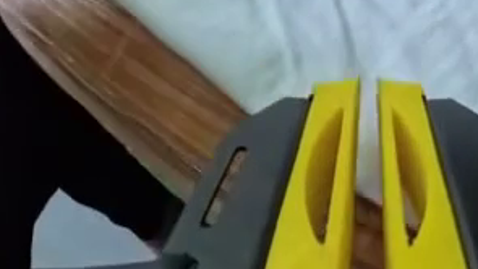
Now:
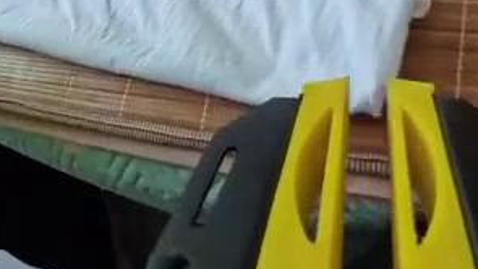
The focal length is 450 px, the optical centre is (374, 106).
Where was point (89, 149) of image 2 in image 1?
hidden
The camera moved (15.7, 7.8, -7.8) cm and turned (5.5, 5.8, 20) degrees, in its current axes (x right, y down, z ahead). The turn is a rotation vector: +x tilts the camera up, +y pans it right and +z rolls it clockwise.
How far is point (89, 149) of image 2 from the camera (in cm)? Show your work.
In image 1: hidden, so can't triangulate
Depth: about 28.2 cm
